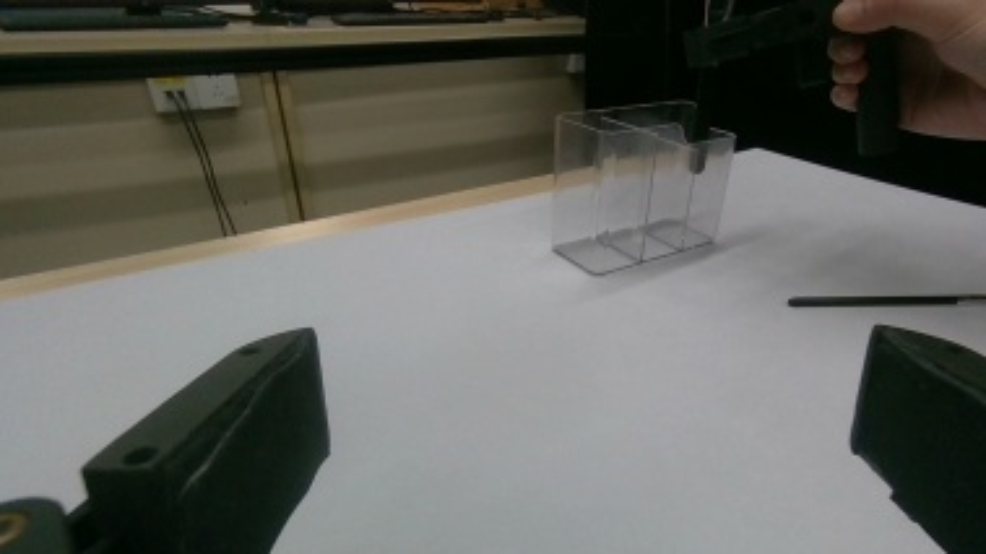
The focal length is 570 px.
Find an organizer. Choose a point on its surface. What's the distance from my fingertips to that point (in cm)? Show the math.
Where the fingertips would meet: at (580, 350), depth ≈ 11.4 cm
Organizer: at (638, 162), depth ≈ 36.9 cm
Forward = object depth − fingertip depth = 36.9 − 11.4 = 25.5 cm
Right of the fingertips ≈ 6.0 cm
Down from the fingertips ≈ -10.6 cm
Straight-line distance = √(forward² + right² + down²) = √(25.5² + 6.0² + (-10.6)²) = 28.3 cm
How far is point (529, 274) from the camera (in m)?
0.399
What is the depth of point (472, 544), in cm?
20.7
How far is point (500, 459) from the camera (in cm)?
24.5
